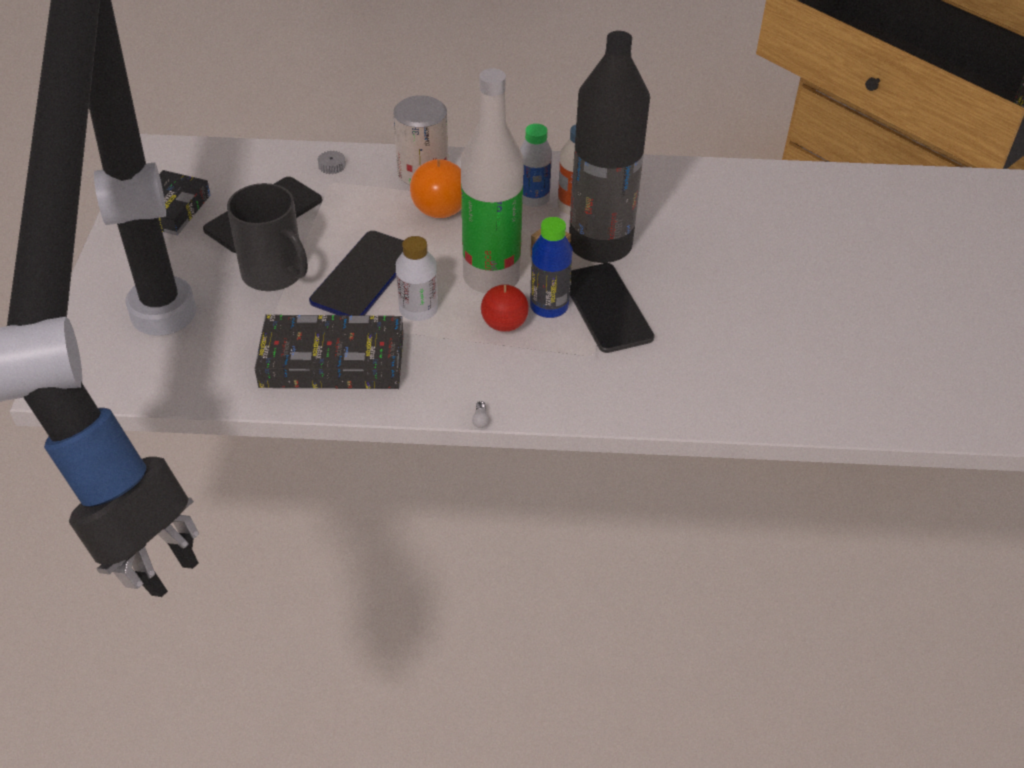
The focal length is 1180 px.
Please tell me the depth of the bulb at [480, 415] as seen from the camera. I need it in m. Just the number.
1.4

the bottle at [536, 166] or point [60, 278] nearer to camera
point [60, 278]

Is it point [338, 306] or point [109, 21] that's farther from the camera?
point [338, 306]

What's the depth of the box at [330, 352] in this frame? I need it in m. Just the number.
1.4

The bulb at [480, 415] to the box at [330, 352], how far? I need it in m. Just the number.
0.2

